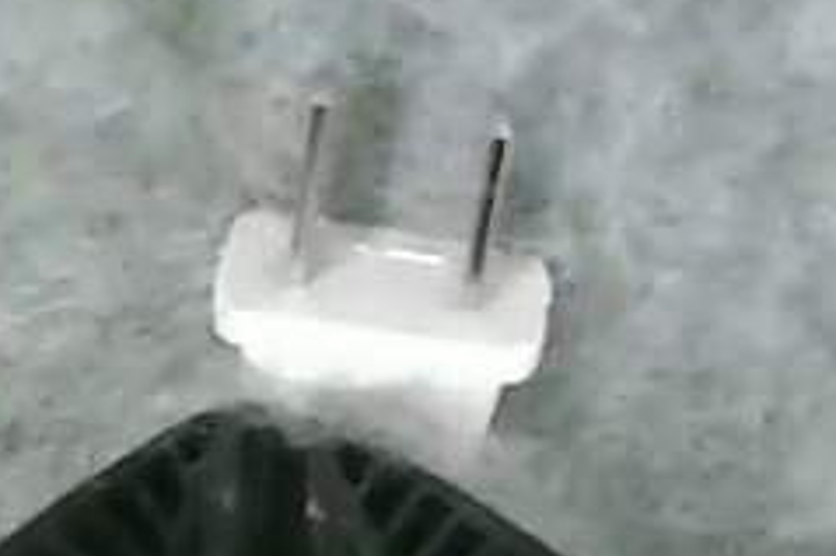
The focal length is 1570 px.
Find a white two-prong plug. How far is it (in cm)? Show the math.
Location: (372, 312)
Endpoints: (247, 214), (551, 294)
Span in pixels = sqrt((551 - 247)^2 + (294 - 214)^2) = 314 px
Real span: about 2.5 cm
Distance = focal length * real span / span in pixels = 1570 * 2.5 / 314 = 12.5 cm
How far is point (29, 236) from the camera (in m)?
0.126
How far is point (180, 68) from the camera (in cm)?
11.9
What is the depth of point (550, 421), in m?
0.133
